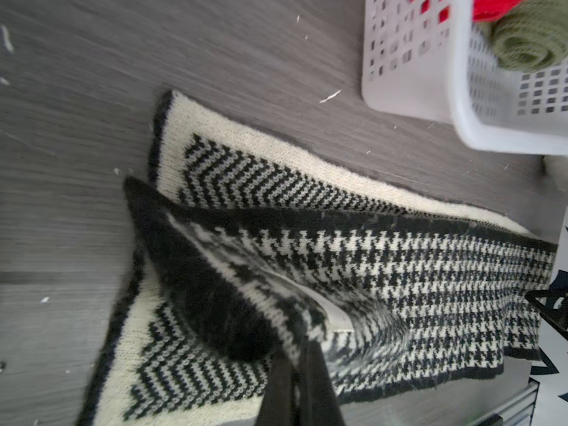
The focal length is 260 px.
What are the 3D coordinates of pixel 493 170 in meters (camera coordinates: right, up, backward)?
(0.300, 0.057, -0.368)

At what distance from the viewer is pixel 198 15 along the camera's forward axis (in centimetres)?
16.0

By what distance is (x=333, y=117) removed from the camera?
218 mm

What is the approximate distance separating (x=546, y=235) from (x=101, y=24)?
73.9cm

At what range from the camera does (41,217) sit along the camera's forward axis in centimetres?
13.7

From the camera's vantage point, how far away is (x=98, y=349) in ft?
0.518

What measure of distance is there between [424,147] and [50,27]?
310mm

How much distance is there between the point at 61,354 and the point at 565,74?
1.780ft

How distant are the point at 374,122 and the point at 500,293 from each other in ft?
1.172

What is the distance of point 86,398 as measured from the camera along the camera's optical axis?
0.519 feet

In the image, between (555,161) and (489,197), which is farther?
(555,161)

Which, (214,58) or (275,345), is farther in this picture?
(214,58)

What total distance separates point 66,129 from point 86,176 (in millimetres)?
24

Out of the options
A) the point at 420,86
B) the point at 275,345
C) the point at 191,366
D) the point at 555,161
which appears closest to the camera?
the point at 275,345

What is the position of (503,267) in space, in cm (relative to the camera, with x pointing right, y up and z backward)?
(33.8, -7.9, -39.6)

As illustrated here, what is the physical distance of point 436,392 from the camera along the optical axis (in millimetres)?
369

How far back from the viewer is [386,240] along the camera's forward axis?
0.853 ft

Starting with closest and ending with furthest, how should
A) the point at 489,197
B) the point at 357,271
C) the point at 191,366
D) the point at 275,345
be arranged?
the point at 275,345
the point at 191,366
the point at 357,271
the point at 489,197

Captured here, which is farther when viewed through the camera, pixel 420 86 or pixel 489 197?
pixel 489 197

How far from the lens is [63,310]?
0.147 m

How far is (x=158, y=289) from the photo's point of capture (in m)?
0.168

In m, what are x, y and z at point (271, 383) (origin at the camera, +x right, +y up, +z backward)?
(-0.003, -0.045, -0.073)

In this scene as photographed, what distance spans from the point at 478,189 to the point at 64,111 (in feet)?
1.440
